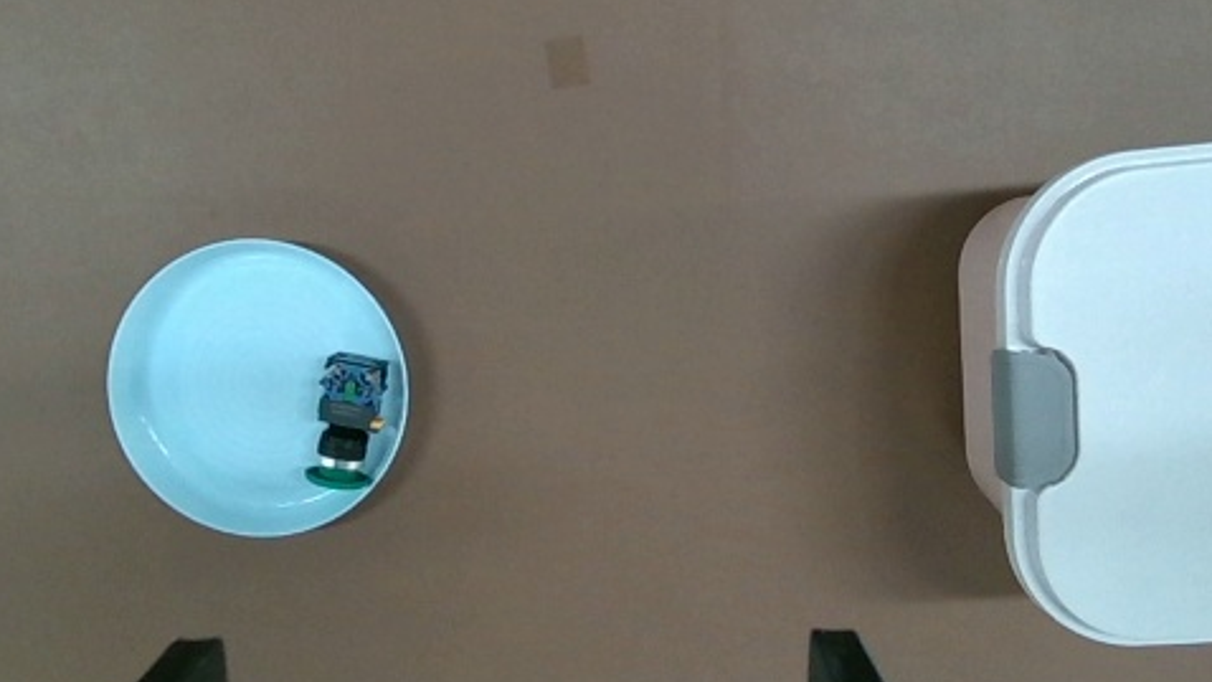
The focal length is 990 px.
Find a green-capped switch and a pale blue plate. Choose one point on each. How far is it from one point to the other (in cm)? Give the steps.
Green-capped switch: pixel (353, 406), depth ≈ 58.5 cm
Pale blue plate: pixel (211, 396), depth ≈ 61.3 cm
Offset in the image plane ≈ 9.6 cm
Depth offset = 61.3 - 58.5 = 2.8 cm
Distance = √(offset in the image plane² + depth offset²) = √(9.6² + 2.8²) = 10.0 cm
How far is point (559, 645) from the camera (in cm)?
62.8
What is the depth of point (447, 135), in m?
0.60
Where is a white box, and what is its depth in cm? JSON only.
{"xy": [1187, 422], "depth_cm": 45.4}
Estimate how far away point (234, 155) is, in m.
0.60
